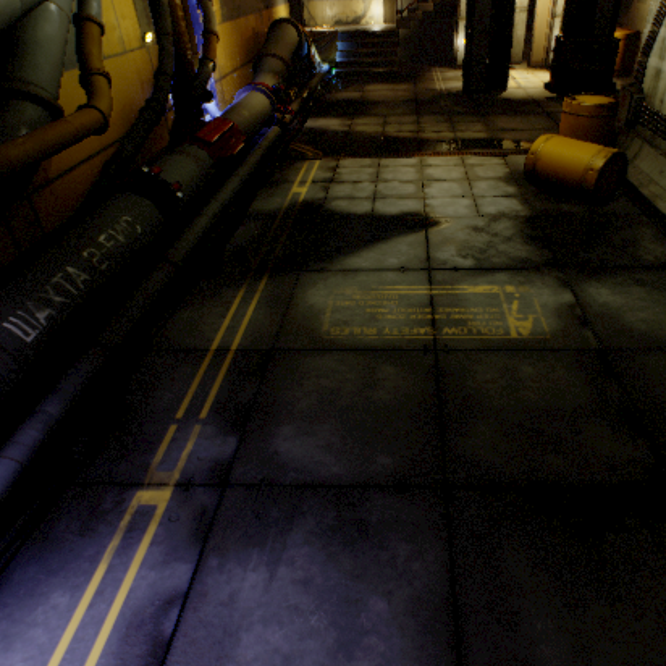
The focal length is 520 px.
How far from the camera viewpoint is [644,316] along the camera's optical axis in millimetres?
4787

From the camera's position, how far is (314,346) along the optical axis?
4871mm

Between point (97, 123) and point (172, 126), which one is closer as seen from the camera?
point (97, 123)

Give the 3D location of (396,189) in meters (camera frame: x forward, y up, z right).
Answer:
(7.98, 2.27, 1.03)

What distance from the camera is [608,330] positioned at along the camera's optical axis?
15.3 ft

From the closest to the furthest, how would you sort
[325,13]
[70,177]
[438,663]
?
[438,663]
[70,177]
[325,13]

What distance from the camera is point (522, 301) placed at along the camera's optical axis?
204 inches

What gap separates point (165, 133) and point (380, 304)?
20.2 feet

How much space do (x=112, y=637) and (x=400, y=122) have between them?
10938mm

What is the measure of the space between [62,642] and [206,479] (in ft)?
3.71

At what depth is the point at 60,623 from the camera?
3066 millimetres

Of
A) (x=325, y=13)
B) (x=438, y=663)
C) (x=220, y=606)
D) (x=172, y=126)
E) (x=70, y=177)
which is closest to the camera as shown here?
(x=438, y=663)

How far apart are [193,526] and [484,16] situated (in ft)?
45.0

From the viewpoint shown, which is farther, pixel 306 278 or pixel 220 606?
pixel 306 278

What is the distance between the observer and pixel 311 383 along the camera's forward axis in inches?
175

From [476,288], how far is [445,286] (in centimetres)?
33

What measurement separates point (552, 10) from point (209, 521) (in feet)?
59.9

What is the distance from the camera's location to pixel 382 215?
23.6 ft

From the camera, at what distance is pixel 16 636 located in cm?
304

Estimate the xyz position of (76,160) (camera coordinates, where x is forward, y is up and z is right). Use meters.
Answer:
(6.92, 2.24, -3.25)

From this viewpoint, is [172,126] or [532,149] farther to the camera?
[172,126]

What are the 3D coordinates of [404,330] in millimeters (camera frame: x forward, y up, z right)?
(4950, 34, 713)

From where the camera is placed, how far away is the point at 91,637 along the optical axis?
2981 millimetres
